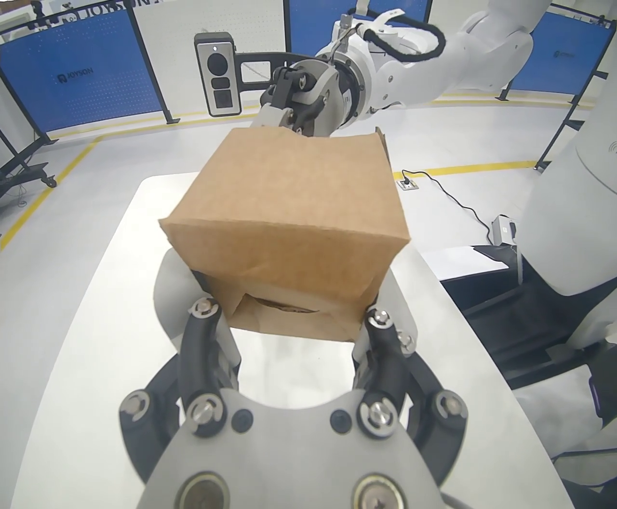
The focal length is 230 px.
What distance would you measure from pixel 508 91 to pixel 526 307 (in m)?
4.364

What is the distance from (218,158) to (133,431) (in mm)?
104

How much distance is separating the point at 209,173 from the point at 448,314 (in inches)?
15.49

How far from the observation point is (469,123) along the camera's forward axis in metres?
2.433

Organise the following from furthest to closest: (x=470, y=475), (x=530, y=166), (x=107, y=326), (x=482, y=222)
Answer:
(x=530, y=166), (x=482, y=222), (x=107, y=326), (x=470, y=475)

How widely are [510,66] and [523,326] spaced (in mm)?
627

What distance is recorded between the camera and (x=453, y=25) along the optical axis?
7.690 ft

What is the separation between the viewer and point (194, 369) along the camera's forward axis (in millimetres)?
69

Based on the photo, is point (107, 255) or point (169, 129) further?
point (169, 129)

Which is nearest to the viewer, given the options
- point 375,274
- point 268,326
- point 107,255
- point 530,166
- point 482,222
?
point 375,274

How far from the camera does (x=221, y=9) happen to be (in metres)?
2.019

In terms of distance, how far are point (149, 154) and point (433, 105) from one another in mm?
3375

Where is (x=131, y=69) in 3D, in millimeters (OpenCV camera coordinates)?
(-1722, -2003, 2256)

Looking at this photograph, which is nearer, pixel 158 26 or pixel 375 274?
pixel 375 274

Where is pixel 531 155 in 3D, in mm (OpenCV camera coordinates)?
(2187, -953, 1955)

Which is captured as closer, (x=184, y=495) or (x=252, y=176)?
(x=184, y=495)

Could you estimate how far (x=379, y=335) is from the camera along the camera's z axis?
83mm

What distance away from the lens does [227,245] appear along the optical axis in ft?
0.258

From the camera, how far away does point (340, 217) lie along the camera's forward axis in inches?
2.96

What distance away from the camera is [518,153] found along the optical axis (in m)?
1.990

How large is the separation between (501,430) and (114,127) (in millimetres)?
3867

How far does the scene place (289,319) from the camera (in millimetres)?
109

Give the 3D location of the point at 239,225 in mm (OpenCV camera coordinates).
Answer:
(-18, -11, 74)
